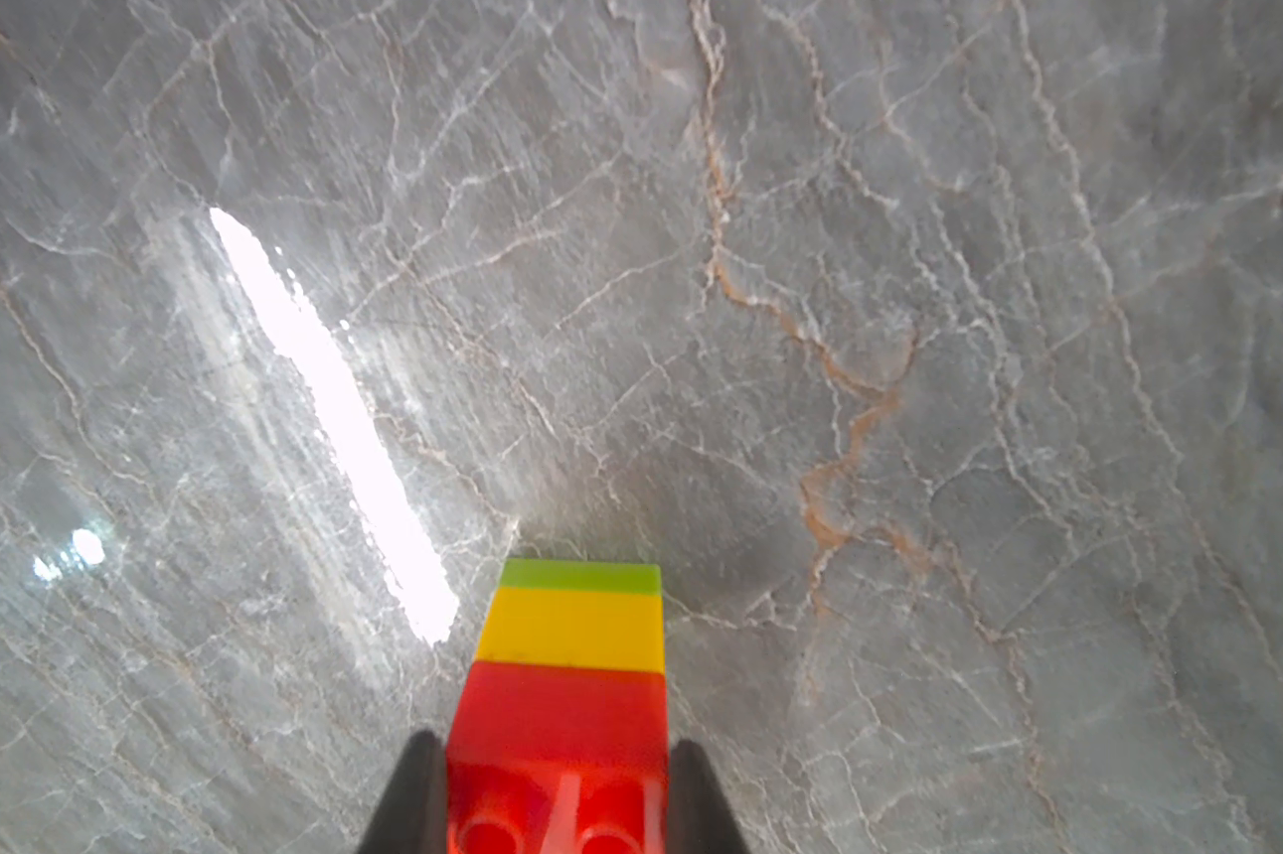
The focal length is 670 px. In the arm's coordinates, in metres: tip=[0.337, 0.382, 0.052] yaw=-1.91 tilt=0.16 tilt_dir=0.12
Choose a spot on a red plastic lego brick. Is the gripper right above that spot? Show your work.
Red plastic lego brick: at (557, 743)
Going straight down, the gripper lands at: (555, 781)
Gap right in the image ~ 0.000 m
Gap up in the image ~ 0.006 m
Image right, in the arm's axes = (cos(yaw), sin(yaw)) = (cos(-1.91), sin(-1.91)) = (-0.333, -0.943)
Image up, in the arm's axes = (-sin(yaw), cos(yaw)) = (0.943, -0.333)
Move = gap right * image right + gap up * image up = 0.000 * (-0.333, -0.943) + 0.006 * (0.943, -0.333) = (0.006, -0.002) m
Goal = tip + move = (0.337, 0.382) + (0.006, -0.002) = (0.343, 0.380) m
Length of the move = sqrt(0.006**2 + (-0.002)**2) = 0.006 m
Lined up (within 0.02 m)? 0.006 < 0.02, so yes
